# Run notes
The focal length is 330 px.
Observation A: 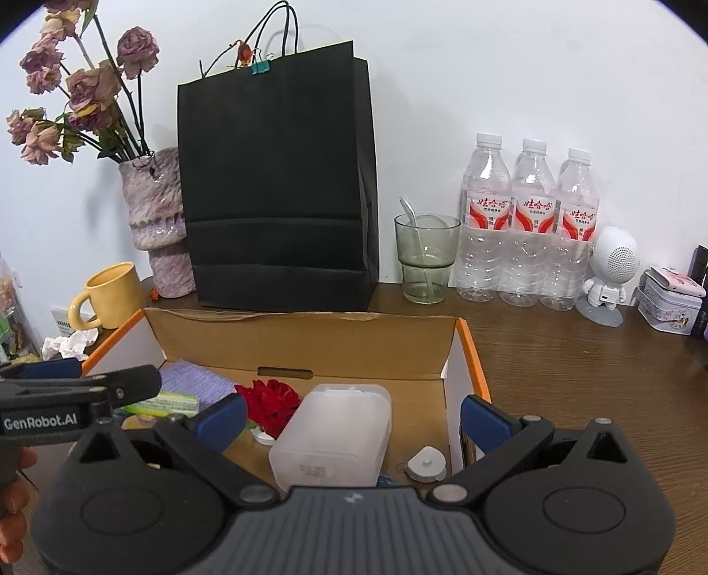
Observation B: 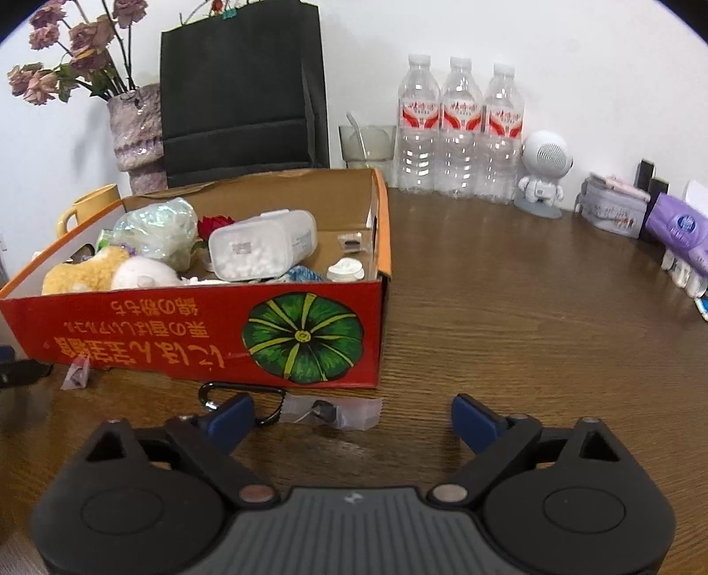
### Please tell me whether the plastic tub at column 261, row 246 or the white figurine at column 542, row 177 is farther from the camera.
the white figurine

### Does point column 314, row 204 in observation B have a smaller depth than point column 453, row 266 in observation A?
yep

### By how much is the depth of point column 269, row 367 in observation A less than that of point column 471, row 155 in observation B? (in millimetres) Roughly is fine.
104 millimetres

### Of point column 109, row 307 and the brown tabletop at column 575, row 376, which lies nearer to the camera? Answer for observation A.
the brown tabletop at column 575, row 376

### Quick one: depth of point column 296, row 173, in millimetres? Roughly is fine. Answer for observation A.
341 millimetres

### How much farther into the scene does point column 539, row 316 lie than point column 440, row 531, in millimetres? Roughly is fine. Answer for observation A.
353 millimetres

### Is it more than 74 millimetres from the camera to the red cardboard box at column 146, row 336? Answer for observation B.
yep

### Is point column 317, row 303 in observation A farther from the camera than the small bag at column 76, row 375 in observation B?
yep

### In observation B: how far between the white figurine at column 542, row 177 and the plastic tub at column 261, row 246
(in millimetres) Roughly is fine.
428 millimetres

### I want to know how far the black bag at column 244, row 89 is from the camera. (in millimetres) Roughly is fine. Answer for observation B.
357 millimetres

